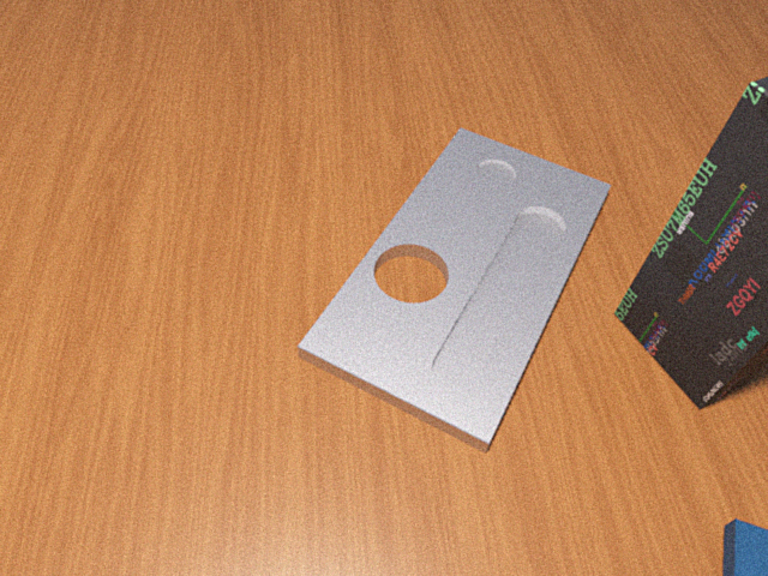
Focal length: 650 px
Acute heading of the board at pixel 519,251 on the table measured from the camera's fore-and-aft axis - 24°
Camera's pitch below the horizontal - 53°
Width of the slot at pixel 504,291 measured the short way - 3 cm
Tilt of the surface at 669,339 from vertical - 0°
